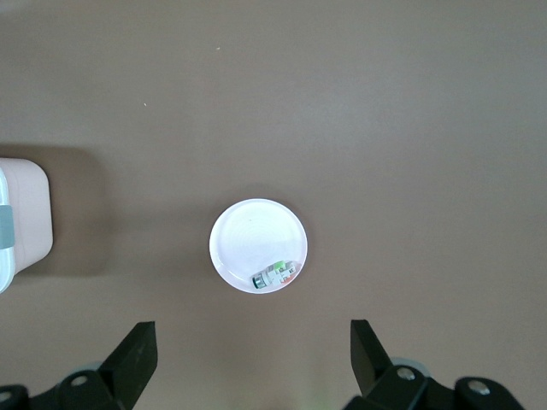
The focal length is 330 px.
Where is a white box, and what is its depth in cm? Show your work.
Position in the image: (21, 219)
Endpoints: (26, 160), (26, 267)
Apparent size = 267 - 160 = 107 px
True size ~ 18.9 cm
Distance = focal length * true size / apparent size = 330 * 18.9 / 107 = 58.3 cm
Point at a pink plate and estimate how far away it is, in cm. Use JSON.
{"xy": [255, 236], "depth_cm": 63.4}
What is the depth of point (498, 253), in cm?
63.4
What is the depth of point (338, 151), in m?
0.61
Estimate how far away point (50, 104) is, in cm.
60.4
